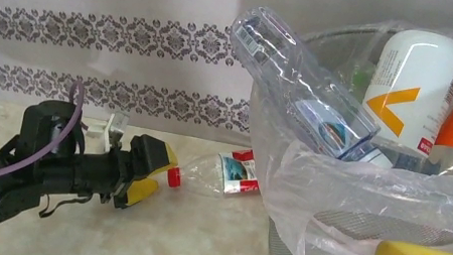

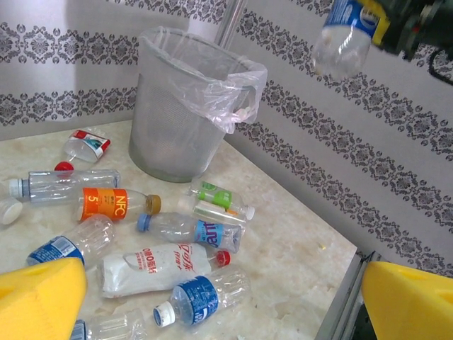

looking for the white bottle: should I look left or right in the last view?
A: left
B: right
A: left
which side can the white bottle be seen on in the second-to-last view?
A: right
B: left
A: right
